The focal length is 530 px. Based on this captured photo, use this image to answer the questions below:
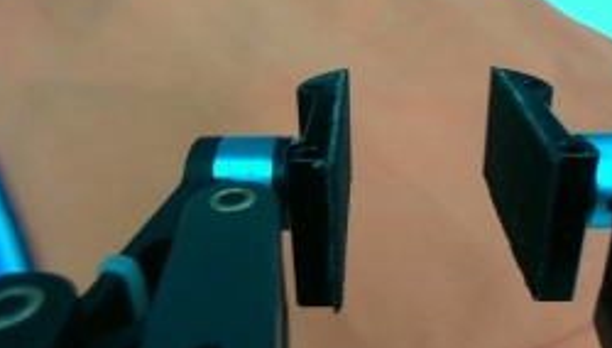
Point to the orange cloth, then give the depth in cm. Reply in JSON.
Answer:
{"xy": [165, 23], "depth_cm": 28.7}

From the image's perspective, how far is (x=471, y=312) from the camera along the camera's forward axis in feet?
0.593

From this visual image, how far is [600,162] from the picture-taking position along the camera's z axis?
0.256 ft

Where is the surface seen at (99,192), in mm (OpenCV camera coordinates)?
(-79, 7, 219)

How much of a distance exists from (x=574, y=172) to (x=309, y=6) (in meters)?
0.239

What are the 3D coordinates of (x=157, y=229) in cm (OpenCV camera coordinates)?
(-2.1, 0.8, 8.3)

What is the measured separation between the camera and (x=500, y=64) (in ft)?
0.837

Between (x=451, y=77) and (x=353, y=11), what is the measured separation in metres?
0.071

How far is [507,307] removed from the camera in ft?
0.592

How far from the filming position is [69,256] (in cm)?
20.3

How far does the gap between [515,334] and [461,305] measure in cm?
2.0

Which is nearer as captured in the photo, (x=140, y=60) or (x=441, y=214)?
(x=441, y=214)

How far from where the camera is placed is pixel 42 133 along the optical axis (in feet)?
0.781

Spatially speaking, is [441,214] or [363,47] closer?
[441,214]

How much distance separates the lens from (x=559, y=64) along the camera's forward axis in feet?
0.806

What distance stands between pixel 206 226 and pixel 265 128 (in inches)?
6.65

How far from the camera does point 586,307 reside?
0.178m

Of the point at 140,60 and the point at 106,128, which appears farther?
the point at 140,60
